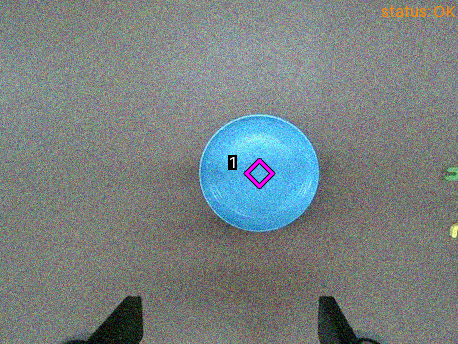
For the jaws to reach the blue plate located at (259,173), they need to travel 1in to the right, 2in up and 14in forward.
